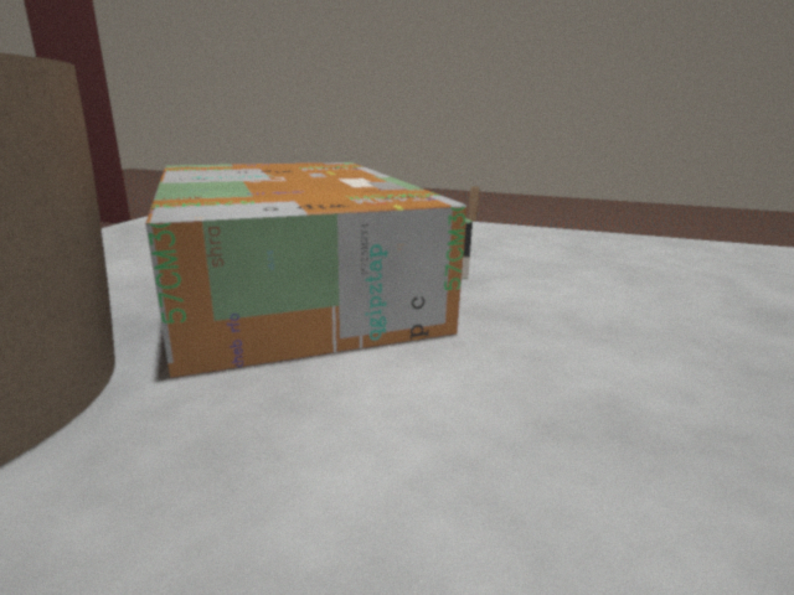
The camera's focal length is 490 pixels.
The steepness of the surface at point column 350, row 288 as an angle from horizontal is 90°.
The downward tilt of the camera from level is 21°.
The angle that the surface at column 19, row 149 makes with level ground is 89°.
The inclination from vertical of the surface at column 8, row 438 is 5°.
